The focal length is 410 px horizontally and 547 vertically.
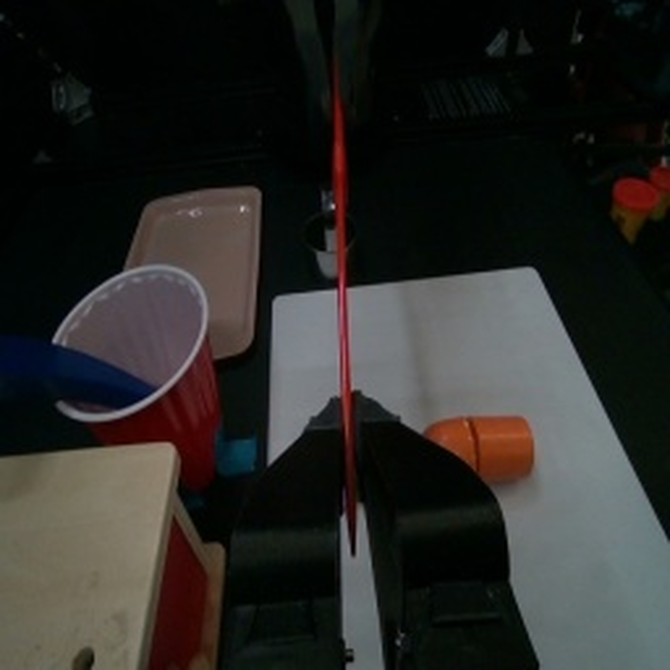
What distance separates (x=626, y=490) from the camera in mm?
291

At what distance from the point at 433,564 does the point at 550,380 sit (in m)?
0.320

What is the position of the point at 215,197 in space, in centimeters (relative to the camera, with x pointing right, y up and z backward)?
(-15.2, 13.3, -51.8)

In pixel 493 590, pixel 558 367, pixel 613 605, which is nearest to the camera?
pixel 493 590

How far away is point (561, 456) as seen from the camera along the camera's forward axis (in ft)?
1.010

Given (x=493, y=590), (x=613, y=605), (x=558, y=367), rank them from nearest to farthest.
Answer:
1. (x=493, y=590)
2. (x=613, y=605)
3. (x=558, y=367)

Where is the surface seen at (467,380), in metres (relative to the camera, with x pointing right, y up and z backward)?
(0.112, -0.028, -0.352)

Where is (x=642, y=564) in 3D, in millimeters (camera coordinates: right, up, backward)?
(199, -110, -264)

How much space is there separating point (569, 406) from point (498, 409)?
57 millimetres

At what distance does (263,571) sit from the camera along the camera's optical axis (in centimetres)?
7.1

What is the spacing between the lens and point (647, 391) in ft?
1.103

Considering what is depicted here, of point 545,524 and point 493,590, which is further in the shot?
point 545,524

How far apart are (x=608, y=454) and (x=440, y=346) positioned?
0.142 meters

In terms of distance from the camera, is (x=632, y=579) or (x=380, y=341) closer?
(x=632, y=579)

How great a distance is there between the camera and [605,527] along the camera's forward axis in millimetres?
278

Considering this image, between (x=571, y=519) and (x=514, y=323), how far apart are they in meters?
0.146

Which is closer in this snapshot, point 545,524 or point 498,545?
point 498,545

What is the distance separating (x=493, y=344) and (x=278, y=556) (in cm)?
33.8

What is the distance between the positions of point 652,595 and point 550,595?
0.202 feet

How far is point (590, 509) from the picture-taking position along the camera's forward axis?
0.285m

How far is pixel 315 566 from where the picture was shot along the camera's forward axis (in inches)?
2.79

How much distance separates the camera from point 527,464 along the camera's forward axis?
0.280m

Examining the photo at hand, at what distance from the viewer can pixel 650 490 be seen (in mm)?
291
